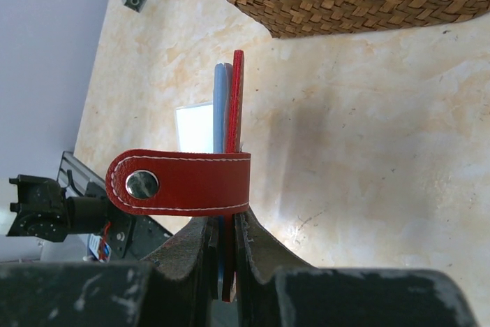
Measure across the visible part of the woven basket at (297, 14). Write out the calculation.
True size ≈ 17.5 cm
Opposite edges: (246, 14), (481, 14)
Size in the image = 481 - 246 = 235 px
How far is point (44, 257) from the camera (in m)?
0.735
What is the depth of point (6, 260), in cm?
71.6
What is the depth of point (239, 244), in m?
0.090
